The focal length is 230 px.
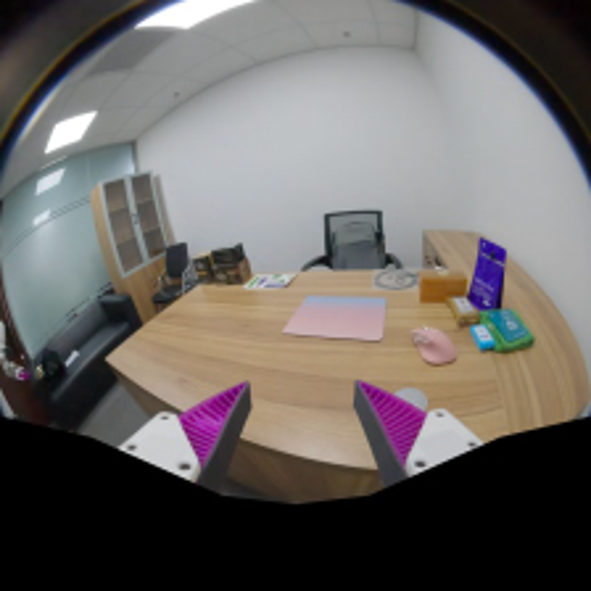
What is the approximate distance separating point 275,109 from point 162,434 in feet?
7.567

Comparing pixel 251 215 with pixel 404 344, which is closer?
pixel 404 344

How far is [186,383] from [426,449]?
53.3cm

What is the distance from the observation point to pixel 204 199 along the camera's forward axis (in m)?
2.250

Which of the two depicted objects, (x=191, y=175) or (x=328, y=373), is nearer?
(x=328, y=373)

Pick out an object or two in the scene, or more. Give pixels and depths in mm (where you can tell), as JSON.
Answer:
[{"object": "wooden desk", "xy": [238, 357], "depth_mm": 540}, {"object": "upright purple box", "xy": [489, 267], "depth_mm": 453}, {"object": "green book", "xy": [502, 331]}, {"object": "pink mouse", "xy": [436, 344], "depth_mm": 397}]

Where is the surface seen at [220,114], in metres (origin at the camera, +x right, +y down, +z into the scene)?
(-0.781, -1.861, 1.726)

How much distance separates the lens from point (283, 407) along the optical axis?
0.384 metres

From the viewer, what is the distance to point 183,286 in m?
2.264

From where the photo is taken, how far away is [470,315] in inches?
17.70

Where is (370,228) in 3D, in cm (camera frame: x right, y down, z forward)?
(48.0, -42.9, 139.0)

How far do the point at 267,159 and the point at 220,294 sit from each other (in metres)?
1.534

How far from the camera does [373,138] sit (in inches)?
57.67

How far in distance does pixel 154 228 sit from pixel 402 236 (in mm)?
2711

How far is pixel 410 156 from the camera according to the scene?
4.690 feet

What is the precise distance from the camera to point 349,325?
0.577 m

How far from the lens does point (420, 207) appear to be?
1596 mm

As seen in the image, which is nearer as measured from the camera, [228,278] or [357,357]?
[357,357]
